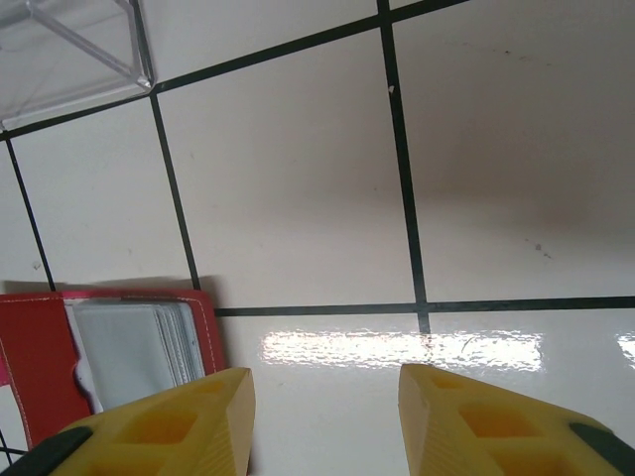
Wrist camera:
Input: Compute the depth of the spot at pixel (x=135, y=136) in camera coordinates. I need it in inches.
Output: 6.8in
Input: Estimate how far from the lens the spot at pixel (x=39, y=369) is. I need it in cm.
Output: 22.4cm
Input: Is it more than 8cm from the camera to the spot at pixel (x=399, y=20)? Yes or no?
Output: Yes
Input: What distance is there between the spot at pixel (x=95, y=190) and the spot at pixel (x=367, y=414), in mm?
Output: 163mm
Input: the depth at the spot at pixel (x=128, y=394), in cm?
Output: 19.9cm
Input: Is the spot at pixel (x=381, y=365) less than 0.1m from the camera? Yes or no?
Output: No
